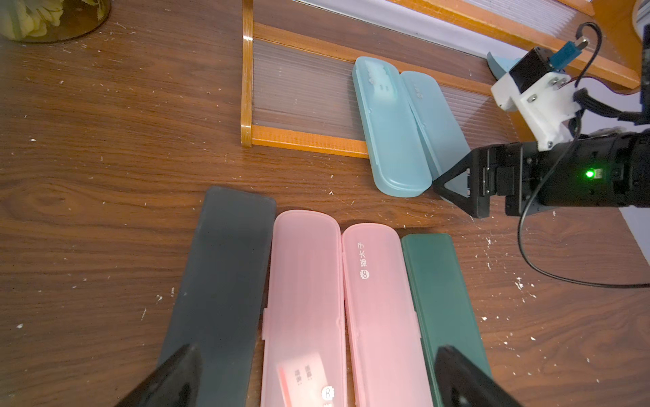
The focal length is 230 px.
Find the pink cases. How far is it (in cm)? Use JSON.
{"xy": [302, 282], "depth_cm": 22.4}
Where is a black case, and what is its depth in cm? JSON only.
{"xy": [225, 282], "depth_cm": 19.9}
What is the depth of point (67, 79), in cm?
25.0
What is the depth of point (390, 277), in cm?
25.3
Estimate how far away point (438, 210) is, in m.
0.339
